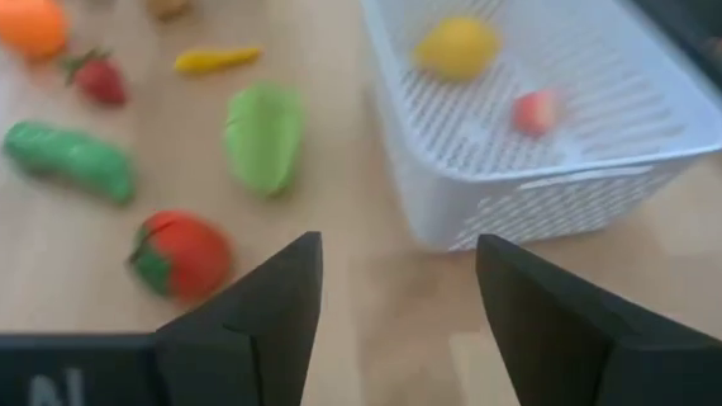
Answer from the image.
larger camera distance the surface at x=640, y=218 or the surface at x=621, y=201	The surface at x=640, y=218
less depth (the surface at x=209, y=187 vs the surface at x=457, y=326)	The surface at x=457, y=326
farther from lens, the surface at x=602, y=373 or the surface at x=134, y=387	The surface at x=602, y=373
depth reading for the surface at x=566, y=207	20.1cm
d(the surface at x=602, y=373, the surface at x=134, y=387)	6.4cm
